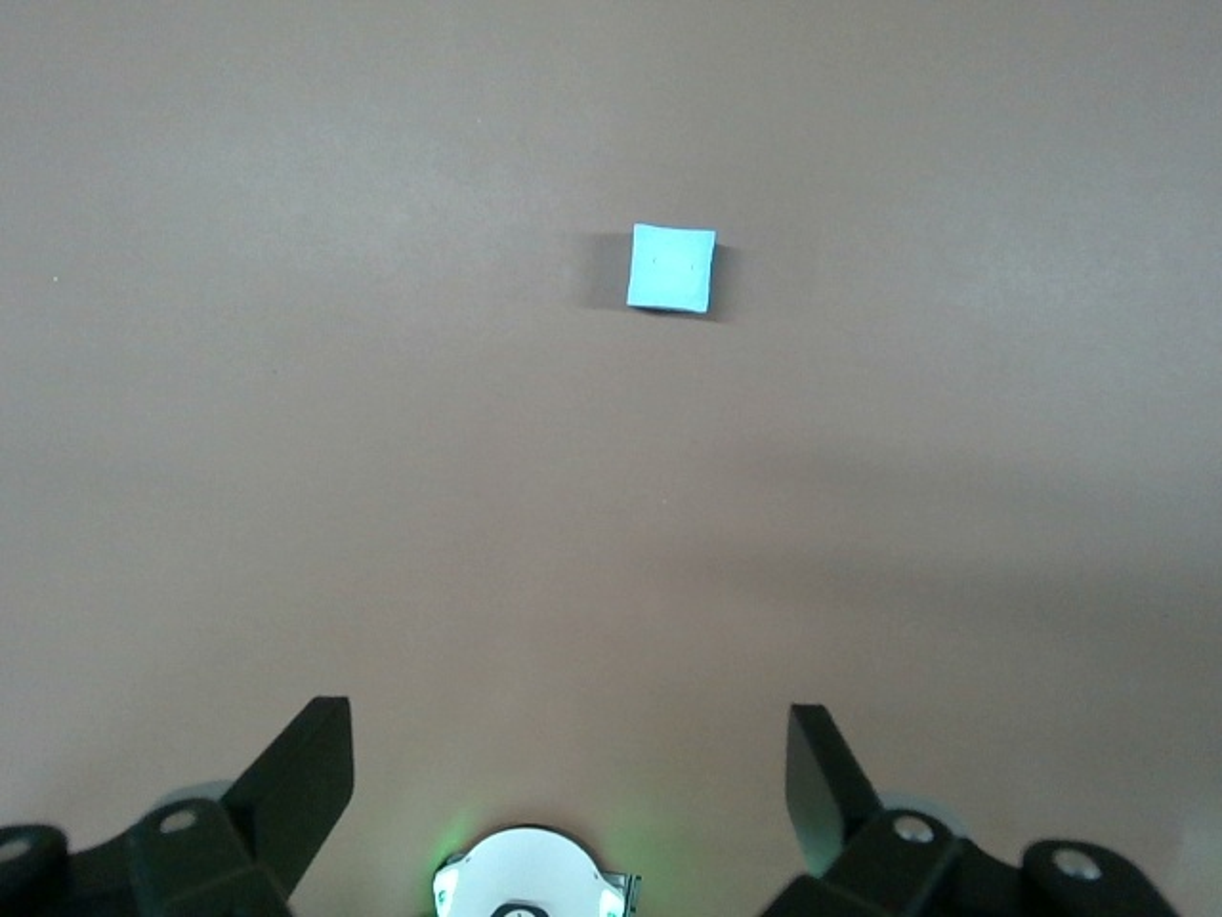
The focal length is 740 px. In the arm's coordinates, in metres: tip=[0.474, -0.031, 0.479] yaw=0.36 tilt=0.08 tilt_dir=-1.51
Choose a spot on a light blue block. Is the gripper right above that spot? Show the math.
Light blue block: at (673, 258)
Where the gripper would land: (618, 447)
Error right in the picture ≈ 0.045 m
Error up in the picture ≈ 0.150 m
Picture right, in the arm's axes = (cos(yaw), sin(yaw)) = (cos(0.36), sin(0.36)) = (0.936, 0.352)
Picture up, in the arm's axes = (-sin(yaw), cos(yaw)) = (-0.352, 0.936)
Move = error right · picture right + error up · picture up = 0.045 · (0.936, 0.352) + 0.150 · (-0.352, 0.936) = (-0.011, 0.156) m
New position = tip + move = (0.474, -0.031) + (-0.011, 0.156) = (0.463, 0.125) m
Distance to move = √((-0.011)² + 0.156²) = 0.156 m
Lined up (within 0.02 m)? 0.156 ≥ 0.02, so no
